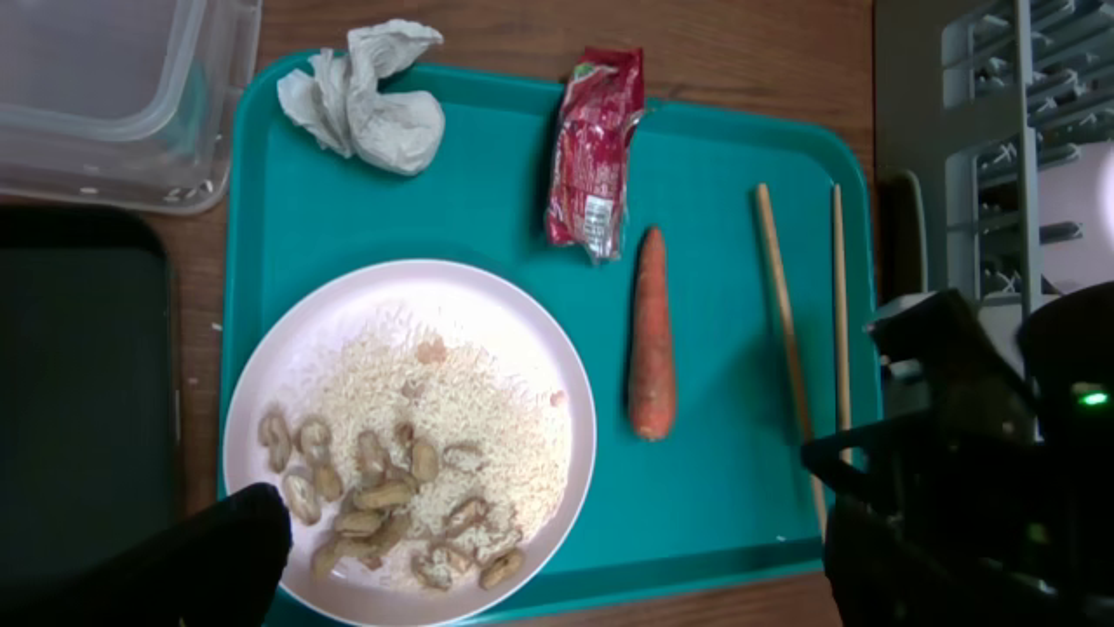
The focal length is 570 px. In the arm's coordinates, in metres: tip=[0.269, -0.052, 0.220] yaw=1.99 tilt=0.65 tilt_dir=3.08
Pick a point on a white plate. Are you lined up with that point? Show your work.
White plate: at (458, 298)
Where the gripper would land if lowered straight down: (419, 423)
Offset right in the image: about 0.018 m
Offset up in the image: about 0.067 m
Image right, in the arm's axes = (cos(yaw), sin(yaw)) = (cos(1.99), sin(1.99)) = (-0.407, 0.913)
Image up, in the arm's axes = (-sin(yaw), cos(yaw)) = (-0.913, -0.407)
Move = offset right * image right + offset up * image up = 0.018 * (-0.407, 0.913) + 0.067 * (-0.913, -0.407) = (-0.068, -0.011) m
Target = tip + move = (0.269, -0.052) + (-0.068, -0.011) = (0.201, -0.063) m
Length of the move = sqrt((-0.068)^2 + (-0.011)^2) = 0.069 m
Lined up (within 0.02 m)? 0.069 >= 0.02, so no
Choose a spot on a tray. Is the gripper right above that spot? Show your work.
Tray: at (698, 519)
Where the gripper would land if lowered straight down: (419, 423)
Offset right in the image: about 0.177 m
Offset up in the image: about -0.065 m
Image right, in the arm's axes = (cos(yaw), sin(yaw)) = (cos(1.99), sin(1.99)) = (-0.407, 0.913)
Image up, in the arm's axes = (-sin(yaw), cos(yaw)) = (-0.913, -0.407)
Move = offset right * image right + offset up * image up = 0.177 * (-0.407, 0.913) + (-0.065) * (-0.913, -0.407) = (-0.013, 0.188) m
Target = tip + move = (0.269, -0.052) + (-0.013, 0.188) = (0.256, 0.136) m
Length of the move = sqrt((-0.013)^2 + 0.188^2) = 0.188 m
Lined up (within 0.02 m)? 0.188 >= 0.02, so no
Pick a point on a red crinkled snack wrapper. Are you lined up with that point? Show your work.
Red crinkled snack wrapper: at (604, 93)
Where the gripper would land if lowered straight down: (419, 423)
Offset right in the image: about 0.098 m
Offset up in the image: about 0.192 m
Image right, in the arm's axes = (cos(yaw), sin(yaw)) = (cos(1.99), sin(1.99)) = (-0.407, 0.913)
Image up, in the arm's axes = (-sin(yaw), cos(yaw)) = (-0.913, -0.407)
Move = offset right * image right + offset up * image up = 0.098 * (-0.407, 0.913) + 0.192 * (-0.913, -0.407) = (-0.215, 0.011) m
Target = tip + move = (0.269, -0.052) + (-0.215, 0.011) = (0.054, -0.041) m
Length of the move = sqrt((-0.215)^2 + 0.011^2) = 0.215 m
Lined up (within 0.02 m)? 0.215 >= 0.02, so no
